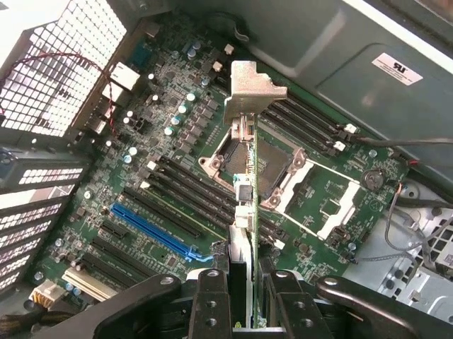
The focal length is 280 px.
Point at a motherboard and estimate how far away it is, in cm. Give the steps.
Pixel: (150, 212)
Edges: (93, 141), (343, 271)
Apparent size = √((343 − 93)² + (271 − 141)²) = 282 px
True size ≈ 29.5 cm
Distance = focal length × true size / apparent size = 280 × 29.5 / 282 = 29.3 cm
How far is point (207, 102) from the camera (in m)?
0.28
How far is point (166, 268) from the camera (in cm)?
29.1
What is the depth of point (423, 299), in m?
0.21
